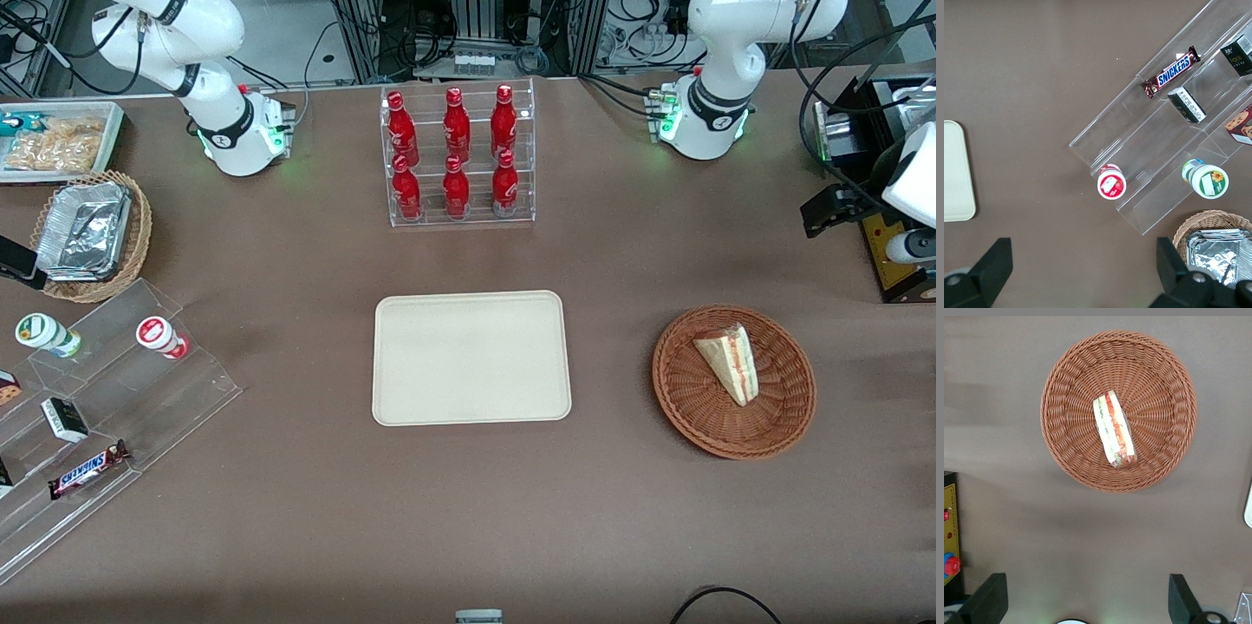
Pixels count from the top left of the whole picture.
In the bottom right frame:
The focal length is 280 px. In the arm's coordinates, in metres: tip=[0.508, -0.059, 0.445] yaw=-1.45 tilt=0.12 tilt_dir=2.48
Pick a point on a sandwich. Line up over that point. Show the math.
Sandwich: at (1114, 430)
Spot straight below the gripper: (1121, 463)
Error right in the picture ≈ -0.006 m
Error up in the picture ≈ 0.071 m
Picture right, in the arm's axes = (cos(yaw), sin(yaw)) = (cos(-1.45), sin(-1.45)) = (0.121, -0.993)
Picture up, in the arm's axes = (-sin(yaw), cos(yaw)) = (0.993, 0.121)
Move = error right × picture right + error up × picture up = -0.006 × (0.121, -0.993) + 0.071 × (0.993, 0.121) = (0.070, 0.015) m
New position = tip + move = (0.508, -0.059) + (0.070, 0.015) = (0.578, -0.044) m
Distance to move = √(0.070² + 0.015²) = 0.072 m
Lined up before the move (within 0.02 m)? 0.072 ≥ 0.02, so no
